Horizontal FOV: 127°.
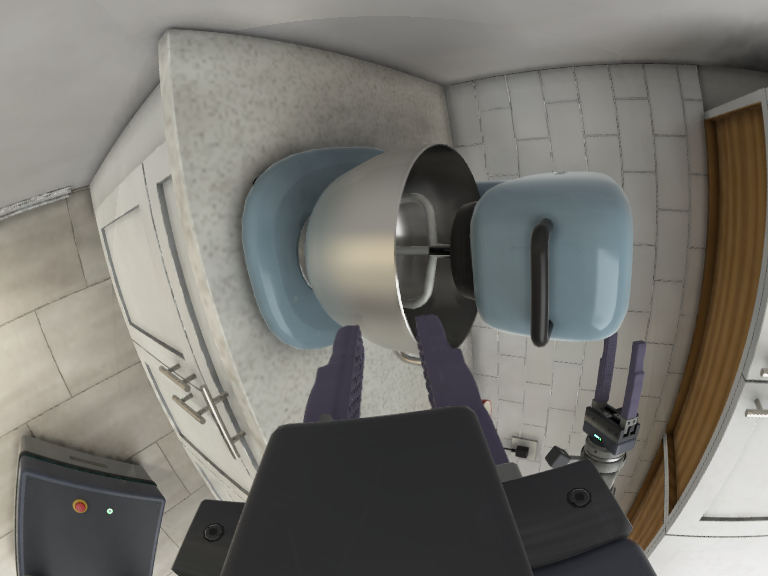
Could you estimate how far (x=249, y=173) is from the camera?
341 millimetres

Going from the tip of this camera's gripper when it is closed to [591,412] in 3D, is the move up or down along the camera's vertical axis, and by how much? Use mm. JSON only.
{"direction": "down", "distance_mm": 149}

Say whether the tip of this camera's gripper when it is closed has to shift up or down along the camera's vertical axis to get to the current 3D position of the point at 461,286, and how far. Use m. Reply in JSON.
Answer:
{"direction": "up", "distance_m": 0.025}

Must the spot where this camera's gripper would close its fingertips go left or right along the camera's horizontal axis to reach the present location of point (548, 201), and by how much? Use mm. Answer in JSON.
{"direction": "right", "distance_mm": 104}

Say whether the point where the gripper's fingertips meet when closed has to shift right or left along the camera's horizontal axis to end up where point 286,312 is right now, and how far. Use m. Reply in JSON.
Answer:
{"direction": "left", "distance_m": 0.106}

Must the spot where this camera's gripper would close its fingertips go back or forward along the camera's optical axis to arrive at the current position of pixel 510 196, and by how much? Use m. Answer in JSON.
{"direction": "forward", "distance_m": 0.053}

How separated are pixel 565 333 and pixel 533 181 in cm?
11.5

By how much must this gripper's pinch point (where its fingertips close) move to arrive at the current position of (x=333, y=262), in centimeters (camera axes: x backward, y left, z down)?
(-10.6, 4.3, -4.4)

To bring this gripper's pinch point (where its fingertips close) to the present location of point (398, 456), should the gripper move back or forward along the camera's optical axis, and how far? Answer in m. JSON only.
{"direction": "back", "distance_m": 0.128}

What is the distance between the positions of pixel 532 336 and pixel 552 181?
0.116m

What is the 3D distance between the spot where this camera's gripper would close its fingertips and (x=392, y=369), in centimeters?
44.7

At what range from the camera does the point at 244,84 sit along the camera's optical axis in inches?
12.48

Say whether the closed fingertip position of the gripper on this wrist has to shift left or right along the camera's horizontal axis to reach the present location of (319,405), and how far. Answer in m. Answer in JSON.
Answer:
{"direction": "left", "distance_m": 0.023}

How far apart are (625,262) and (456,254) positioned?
0.425 ft

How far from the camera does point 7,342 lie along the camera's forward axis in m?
0.576

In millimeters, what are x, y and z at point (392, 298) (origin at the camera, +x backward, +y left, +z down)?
(-247, -6, 7)

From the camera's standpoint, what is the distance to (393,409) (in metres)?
0.608

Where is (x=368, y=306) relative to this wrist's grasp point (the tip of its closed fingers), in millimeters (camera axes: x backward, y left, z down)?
(-98, 15, -9)

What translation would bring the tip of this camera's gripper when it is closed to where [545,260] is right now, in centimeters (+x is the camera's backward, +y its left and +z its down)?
(-1.0, -8.6, -3.8)

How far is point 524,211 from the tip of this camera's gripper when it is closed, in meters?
0.121
